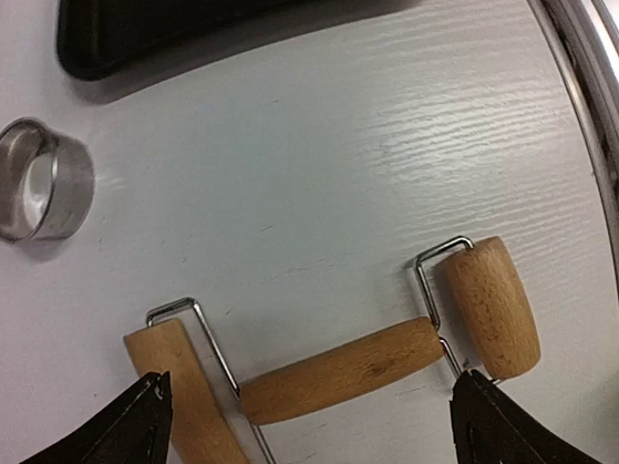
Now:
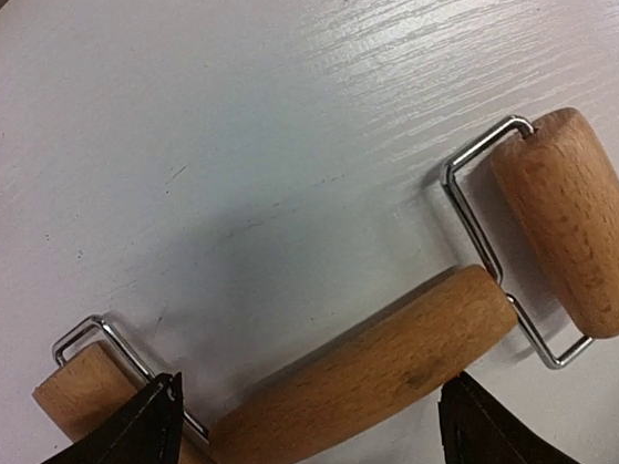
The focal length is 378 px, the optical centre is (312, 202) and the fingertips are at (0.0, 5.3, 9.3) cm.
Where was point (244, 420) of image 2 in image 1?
[269, 380]
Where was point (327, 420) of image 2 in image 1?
[321, 385]
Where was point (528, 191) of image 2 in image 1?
[458, 277]
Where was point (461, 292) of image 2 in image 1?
[411, 327]
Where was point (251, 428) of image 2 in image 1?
[270, 385]
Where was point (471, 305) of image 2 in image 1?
[415, 334]
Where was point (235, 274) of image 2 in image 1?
[283, 295]
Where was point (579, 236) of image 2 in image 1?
[484, 307]
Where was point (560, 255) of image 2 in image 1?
[473, 317]
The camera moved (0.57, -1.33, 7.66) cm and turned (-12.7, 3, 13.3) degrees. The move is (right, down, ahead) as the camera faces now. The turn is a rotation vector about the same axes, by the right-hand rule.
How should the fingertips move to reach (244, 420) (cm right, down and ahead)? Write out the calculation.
Match in image 1: (269, 380)
Lens distortion: noticeable, but triangulation still works here
With the camera's turn undone = (269, 380) rotated by (12.7, -3, -13.3) degrees = (283, 294)
Shift in y = 294 − 420 = -126 px
Pixels from centre = 294 − 202 = 92 px
Depth = (focal length × move down − pixels from centre × move ahead) ÷ shift = (378 × (-1.33) − 92 × 7.66) ÷ (-126) = (-502.74 − 704.72) ÷ (-126) = -1207.46 ÷ (-126) = 9.6 cm
Right of the camera ≈ -2.0 cm
Down from the camera ≈ 6.3 cm
From the fingertips = (right, down, depth) − fingertips = (-2.0, 6.3, 9.6) − (0.0, 5.3, 9.3) = (-2.0, 1.0, 0.3) cm
Between the fingers? maybe
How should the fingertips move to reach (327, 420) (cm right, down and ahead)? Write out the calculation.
Match in image 1: (321, 385)
Lens distortion: noticeable, but triangulation still works here
With the camera's turn undone = (321, 385) rotated by (12.7, -3, -13.3) degrees = (331, 286)
Shift in y = 286 − 420 = -134 px
Pixels from centre = 286 − 202 = 84 px
Depth = (focal length × move down − pixels from centre × move ahead) ÷ shift = (378 × (-1.33) − 84 × 7.66) ÷ (-134) = (-502.74 − 643.44) ÷ (-134) = -1146.18 ÷ (-134) = 8.6 cm
Right of the camera ≈ 0.4 cm
Down from the camera ≈ 5.6 cm
From the fingertips = (right, down, depth) − fingertips = (0.4, 5.6, 8.6) − (0.0, 5.3, 9.3) = (0.4, 0.3, -0.7) cm
Between the fingers? yes
